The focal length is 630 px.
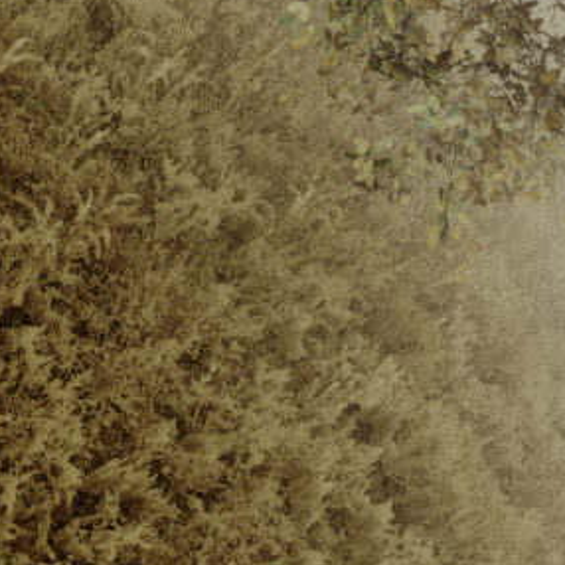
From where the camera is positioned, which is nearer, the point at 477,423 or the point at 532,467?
the point at 477,423

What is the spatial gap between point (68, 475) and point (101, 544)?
0.60 metres

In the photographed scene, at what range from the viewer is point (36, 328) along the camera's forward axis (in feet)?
9.78

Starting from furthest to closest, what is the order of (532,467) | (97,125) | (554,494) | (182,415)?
(532,467), (554,494), (97,125), (182,415)

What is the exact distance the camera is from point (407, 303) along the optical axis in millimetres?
4800

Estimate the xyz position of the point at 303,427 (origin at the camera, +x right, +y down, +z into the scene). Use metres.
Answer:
(0.12, 0.84, 3.58)

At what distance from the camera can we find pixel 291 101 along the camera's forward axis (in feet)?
15.7

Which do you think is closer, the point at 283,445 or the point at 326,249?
the point at 283,445

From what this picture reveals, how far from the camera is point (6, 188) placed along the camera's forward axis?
355cm

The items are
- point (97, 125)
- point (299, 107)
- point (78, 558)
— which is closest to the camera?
point (78, 558)

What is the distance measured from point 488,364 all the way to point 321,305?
1972 mm

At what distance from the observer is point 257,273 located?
13.7 ft

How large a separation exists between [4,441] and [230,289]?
1309 millimetres

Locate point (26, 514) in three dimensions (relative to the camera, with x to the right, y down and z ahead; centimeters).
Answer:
(-112, 103, 276)

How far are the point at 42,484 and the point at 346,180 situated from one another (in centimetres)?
301

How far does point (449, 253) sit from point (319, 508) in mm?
2524

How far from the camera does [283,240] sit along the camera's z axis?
15.2 ft

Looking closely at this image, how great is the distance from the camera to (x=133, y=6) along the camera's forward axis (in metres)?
4.45

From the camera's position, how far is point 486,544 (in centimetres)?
414

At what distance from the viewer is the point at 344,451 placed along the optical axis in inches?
157

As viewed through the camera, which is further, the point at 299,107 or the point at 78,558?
the point at 299,107

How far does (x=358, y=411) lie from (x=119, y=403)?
1949 millimetres

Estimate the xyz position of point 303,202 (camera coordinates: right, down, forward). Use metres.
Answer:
(0.15, -0.53, 4.35)
